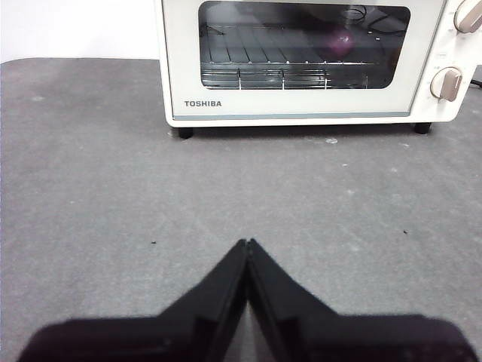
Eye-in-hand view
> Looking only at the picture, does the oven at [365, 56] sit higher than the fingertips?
Yes.
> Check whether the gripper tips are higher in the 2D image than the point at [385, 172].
No.
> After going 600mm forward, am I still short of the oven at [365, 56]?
no
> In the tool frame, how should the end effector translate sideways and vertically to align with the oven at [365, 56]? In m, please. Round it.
To center the oven at [365, 56] on the tool axis, the gripper moves 0.13m right and 0.07m up.
